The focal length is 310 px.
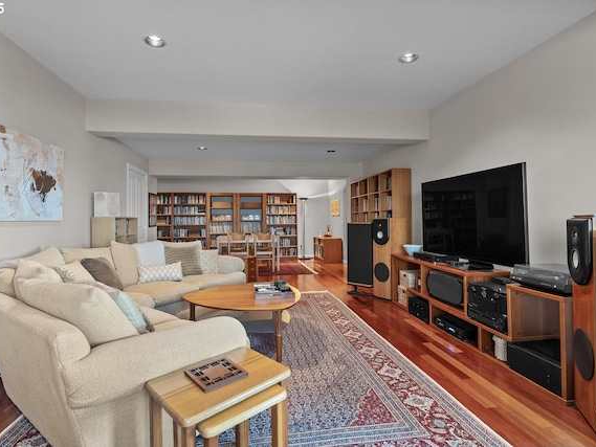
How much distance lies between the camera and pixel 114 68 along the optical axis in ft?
9.30

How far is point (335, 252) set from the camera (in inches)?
316

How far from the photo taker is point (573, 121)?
2.33 metres

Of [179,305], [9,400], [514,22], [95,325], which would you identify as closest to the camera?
[95,325]

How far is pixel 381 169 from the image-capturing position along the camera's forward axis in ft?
18.9

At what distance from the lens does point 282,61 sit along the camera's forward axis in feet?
9.03

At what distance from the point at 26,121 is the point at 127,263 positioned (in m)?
1.61

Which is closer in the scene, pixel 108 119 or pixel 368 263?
pixel 108 119

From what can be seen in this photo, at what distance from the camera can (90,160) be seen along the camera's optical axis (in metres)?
3.74

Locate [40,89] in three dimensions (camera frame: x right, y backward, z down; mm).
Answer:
(-2352, -2770, -1221)

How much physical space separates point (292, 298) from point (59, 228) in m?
2.48

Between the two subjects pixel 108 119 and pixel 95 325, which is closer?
pixel 95 325

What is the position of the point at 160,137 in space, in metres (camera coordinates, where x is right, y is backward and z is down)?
(-1.73, -3.85, -1.08)

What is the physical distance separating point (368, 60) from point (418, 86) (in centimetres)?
88

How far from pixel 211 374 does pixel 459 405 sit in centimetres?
153

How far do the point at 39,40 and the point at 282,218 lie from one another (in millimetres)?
6924

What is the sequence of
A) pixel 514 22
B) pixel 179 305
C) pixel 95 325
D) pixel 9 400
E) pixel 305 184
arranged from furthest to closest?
pixel 305 184 > pixel 179 305 > pixel 514 22 > pixel 9 400 > pixel 95 325

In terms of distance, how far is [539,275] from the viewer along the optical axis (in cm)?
216

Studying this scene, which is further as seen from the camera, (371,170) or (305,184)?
(305,184)

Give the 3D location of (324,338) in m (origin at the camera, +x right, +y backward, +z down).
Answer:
(0.24, -2.91, 1.08)

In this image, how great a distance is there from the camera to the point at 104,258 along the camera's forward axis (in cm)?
314

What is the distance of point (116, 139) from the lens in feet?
14.7

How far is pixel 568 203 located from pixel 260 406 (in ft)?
8.65
